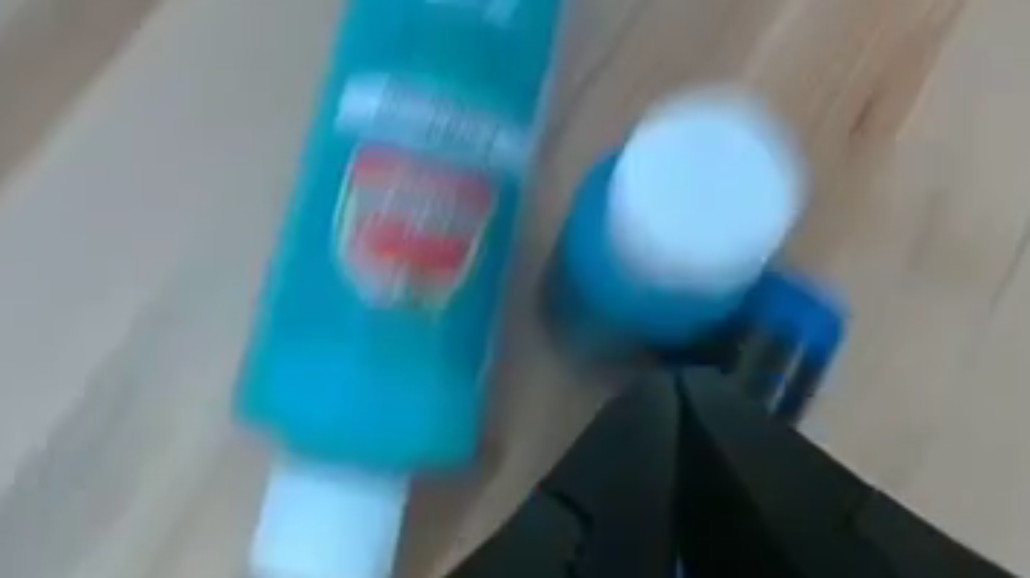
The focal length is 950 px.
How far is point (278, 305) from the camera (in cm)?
17.8
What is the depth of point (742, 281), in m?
0.148
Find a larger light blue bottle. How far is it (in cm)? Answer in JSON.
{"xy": [386, 278], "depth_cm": 17.6}
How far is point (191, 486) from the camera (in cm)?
20.7
